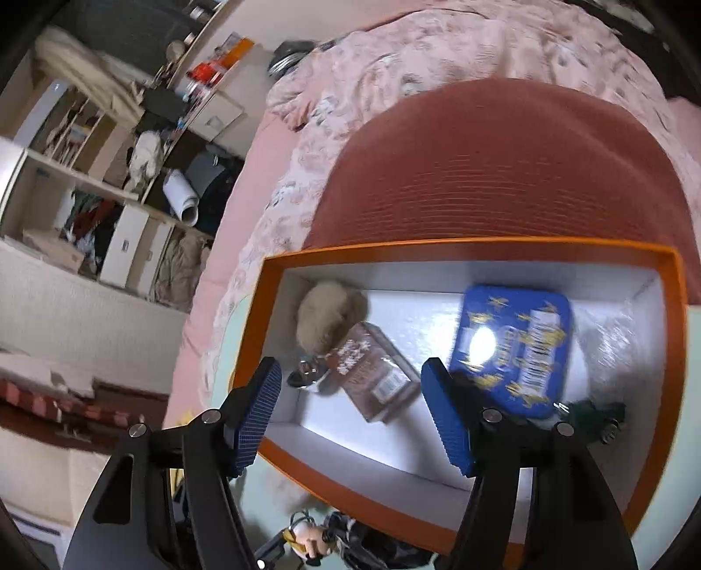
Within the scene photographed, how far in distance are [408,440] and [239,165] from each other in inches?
61.53

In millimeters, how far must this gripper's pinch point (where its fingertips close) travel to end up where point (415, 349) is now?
53

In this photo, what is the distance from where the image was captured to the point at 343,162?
0.705ft

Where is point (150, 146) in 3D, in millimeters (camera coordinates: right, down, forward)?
(-1247, -923, 1140)

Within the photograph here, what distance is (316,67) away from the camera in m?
0.65

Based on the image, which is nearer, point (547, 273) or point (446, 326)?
point (547, 273)

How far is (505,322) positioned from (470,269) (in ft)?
0.10

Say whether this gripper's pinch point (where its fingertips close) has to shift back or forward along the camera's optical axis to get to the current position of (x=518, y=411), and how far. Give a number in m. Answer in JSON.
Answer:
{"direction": "back", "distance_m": 0.034}

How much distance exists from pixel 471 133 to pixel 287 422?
0.25 metres

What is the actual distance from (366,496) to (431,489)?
3.9cm

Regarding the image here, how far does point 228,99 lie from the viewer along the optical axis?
32.90 inches

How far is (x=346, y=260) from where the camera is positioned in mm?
153

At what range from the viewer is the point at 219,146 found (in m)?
1.17

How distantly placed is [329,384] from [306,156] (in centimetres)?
47.7

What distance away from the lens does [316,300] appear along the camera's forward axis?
187 millimetres

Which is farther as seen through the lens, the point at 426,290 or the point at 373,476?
the point at 426,290

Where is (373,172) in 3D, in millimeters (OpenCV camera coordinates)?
(17, -88, 182)

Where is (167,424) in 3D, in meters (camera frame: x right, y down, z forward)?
(-0.632, 0.451, 0.689)

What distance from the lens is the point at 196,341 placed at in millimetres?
694

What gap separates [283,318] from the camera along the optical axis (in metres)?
0.19

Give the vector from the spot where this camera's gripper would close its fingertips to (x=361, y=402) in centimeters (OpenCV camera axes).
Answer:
(0.6, 2.9, 2.4)

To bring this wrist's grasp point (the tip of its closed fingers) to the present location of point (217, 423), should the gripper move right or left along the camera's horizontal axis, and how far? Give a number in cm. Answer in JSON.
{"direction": "left", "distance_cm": 4.1}

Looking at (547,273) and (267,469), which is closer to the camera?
(547,273)

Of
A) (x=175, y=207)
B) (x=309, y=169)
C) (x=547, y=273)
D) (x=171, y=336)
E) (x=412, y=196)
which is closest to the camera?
(x=547, y=273)

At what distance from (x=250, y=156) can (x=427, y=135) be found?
96.1cm

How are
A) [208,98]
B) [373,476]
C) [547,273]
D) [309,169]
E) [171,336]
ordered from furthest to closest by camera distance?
1. [171,336]
2. [208,98]
3. [309,169]
4. [373,476]
5. [547,273]

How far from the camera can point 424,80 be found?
0.28 m
